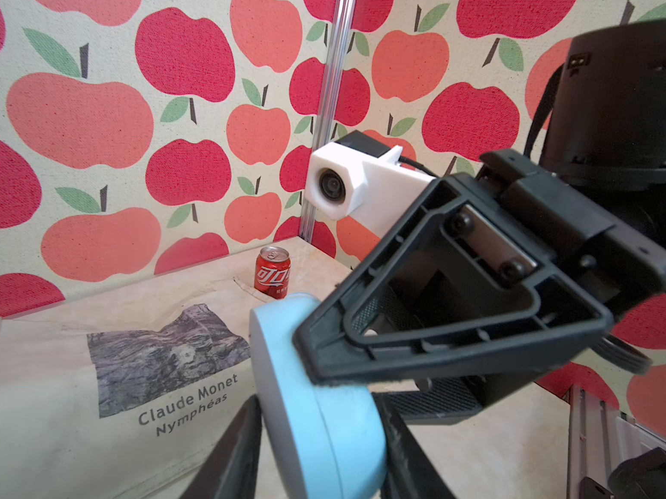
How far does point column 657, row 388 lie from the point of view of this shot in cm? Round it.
52 cm.
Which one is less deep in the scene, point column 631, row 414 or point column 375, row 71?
Point column 631, row 414.
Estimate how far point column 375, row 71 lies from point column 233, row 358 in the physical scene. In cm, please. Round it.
69 cm.
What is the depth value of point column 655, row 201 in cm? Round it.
12 cm.
